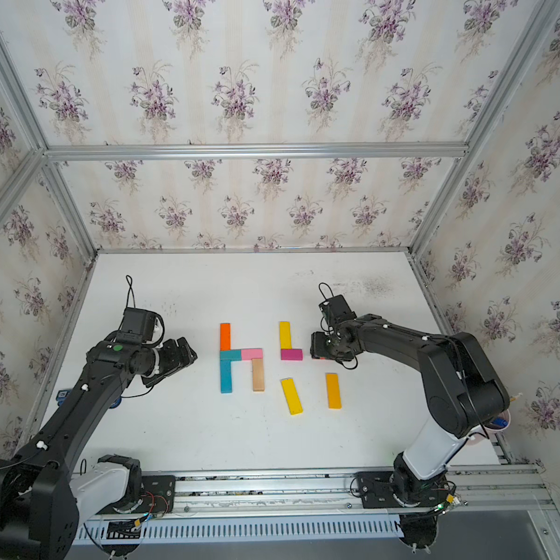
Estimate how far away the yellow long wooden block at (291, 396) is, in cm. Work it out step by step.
Actual size: about 9.6 cm
Edge pixels: (285, 378), (297, 415)
Size in the image = sqrt((297 - 285)^2 + (415 - 378)^2) = 39 px
Focal length: about 340 px
Distance = focal length * actual size / size in the image = 340 * 9.6 / 39 = 83.7 cm
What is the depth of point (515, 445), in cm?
85.7
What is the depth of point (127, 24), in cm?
75.6
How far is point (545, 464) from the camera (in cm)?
77.0
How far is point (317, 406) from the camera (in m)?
0.879
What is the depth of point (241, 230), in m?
1.212
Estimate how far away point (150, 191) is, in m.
1.089
